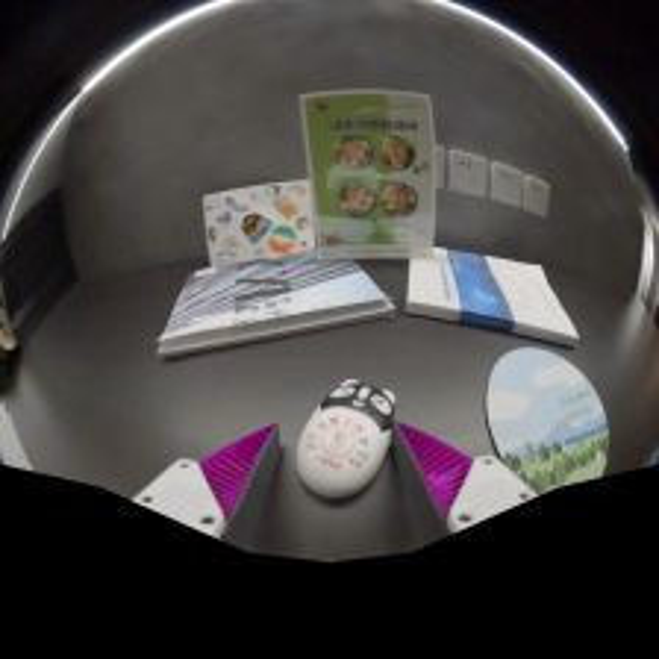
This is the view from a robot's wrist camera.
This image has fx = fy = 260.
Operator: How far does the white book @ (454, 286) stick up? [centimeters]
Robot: 3
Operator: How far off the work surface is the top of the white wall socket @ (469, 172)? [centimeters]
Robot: 23
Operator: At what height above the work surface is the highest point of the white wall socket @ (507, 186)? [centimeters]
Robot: 23
